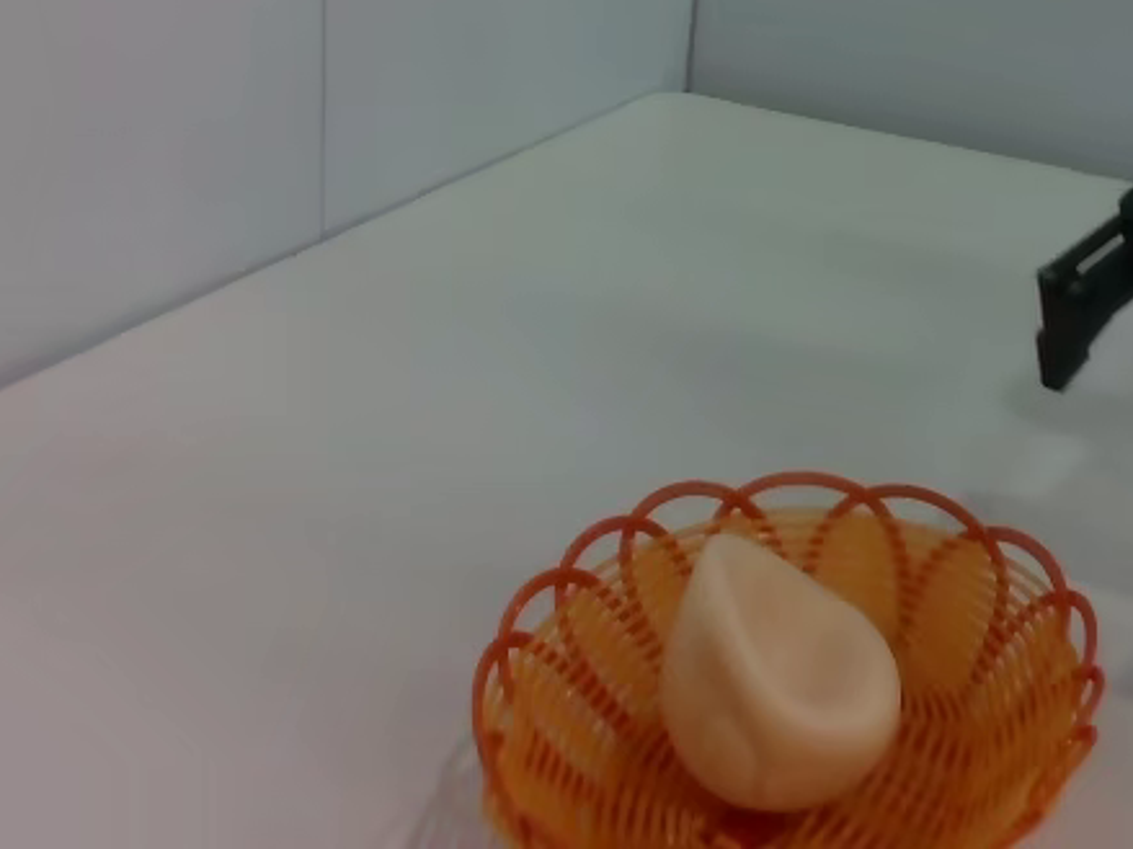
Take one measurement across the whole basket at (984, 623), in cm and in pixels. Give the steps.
Real size: about 14.8 cm
Opposite edges: (481, 660), (1092, 660)
Apparent size = 1092 - 481 = 611 px
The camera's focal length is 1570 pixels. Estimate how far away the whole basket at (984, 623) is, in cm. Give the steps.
Depth = focal length * real size / apparent size = 1570 * 14.8 / 611 = 38.0 cm
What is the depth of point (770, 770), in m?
0.355
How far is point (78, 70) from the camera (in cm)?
54.5
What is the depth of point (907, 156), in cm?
94.5
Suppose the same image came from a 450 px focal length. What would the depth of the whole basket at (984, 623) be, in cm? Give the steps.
Depth = focal length * real size / apparent size = 450 * 14.8 / 611 = 10.9 cm
